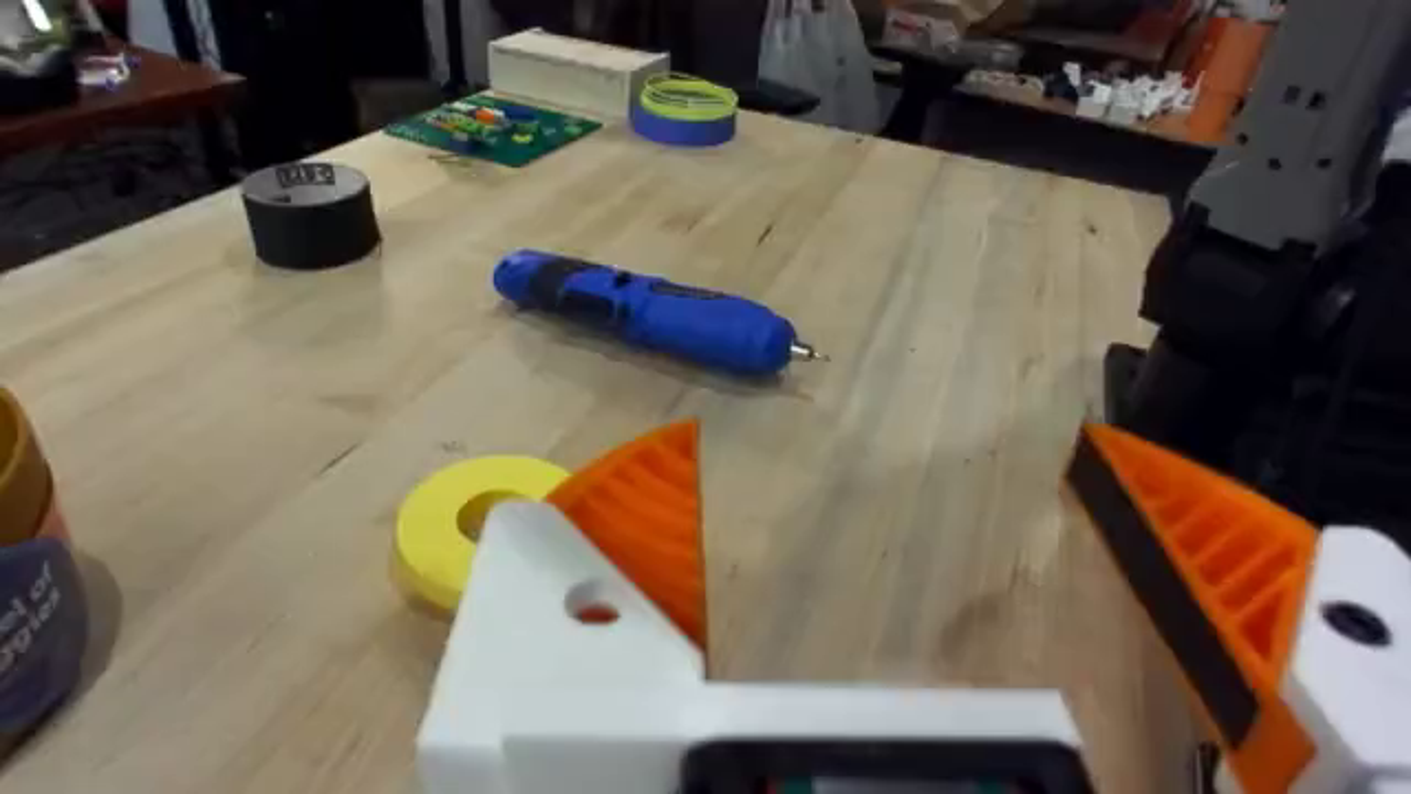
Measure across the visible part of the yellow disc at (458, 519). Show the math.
True span ≈ 7.9 cm
Edges: (403, 585), (512, 457)
Span in the image = sqrt((512 - 403)^2 + (585 - 457)^2) = 168 px
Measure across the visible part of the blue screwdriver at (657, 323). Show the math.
True span ≈ 4.1 cm
Edges: (651, 348), (668, 284)
Span in the image = sqrt((668 - 651)^2 + (348 - 284)^2) = 66 px
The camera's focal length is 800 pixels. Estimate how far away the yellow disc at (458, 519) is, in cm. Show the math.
Depth = focal length * true span / span in the image = 800 * 7.9 / 168 = 37.6 cm
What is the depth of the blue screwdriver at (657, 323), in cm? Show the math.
Depth = focal length * true span / span in the image = 800 * 4.1 / 66 = 49.7 cm
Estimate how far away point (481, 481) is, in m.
0.386
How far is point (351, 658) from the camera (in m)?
0.321
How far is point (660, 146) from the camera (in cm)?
84.5
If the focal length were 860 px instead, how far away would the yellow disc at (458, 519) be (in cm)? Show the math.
Depth = focal length * true span / span in the image = 860 * 7.9 / 168 = 40.4 cm
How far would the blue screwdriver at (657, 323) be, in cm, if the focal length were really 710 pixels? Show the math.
Depth = focal length * true span / span in the image = 710 * 4.1 / 66 = 44.1 cm
